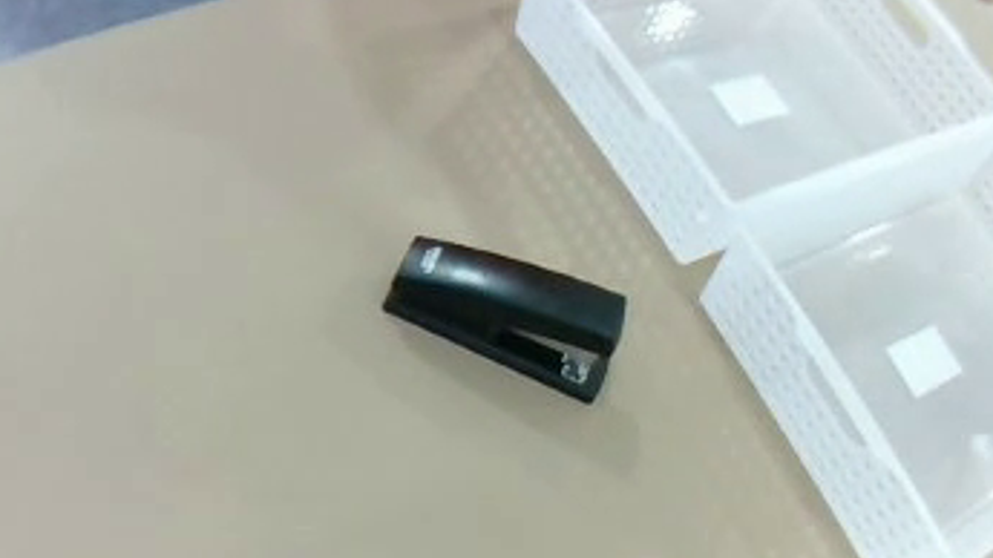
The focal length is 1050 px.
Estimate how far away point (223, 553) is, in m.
0.47
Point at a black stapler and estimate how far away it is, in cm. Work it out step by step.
Pixel: (508, 317)
Edge pixels: (398, 272), (613, 352)
Size in the image = √((613 − 398)² + (352 − 272)²) = 229 px
Actual size ≈ 11.2 cm
Depth = focal length × actual size / size in the image = 1050 × 11.2 / 229 = 51.4 cm
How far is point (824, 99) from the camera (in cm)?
66.7
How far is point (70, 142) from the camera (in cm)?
54.5
